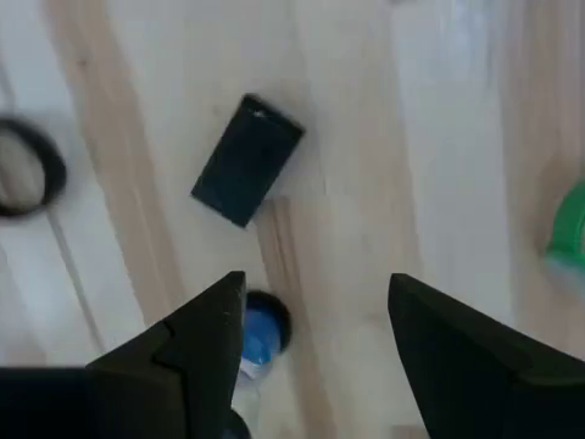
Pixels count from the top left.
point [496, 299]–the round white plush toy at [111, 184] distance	Not in view.
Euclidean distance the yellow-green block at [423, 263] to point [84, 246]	Not in frame.
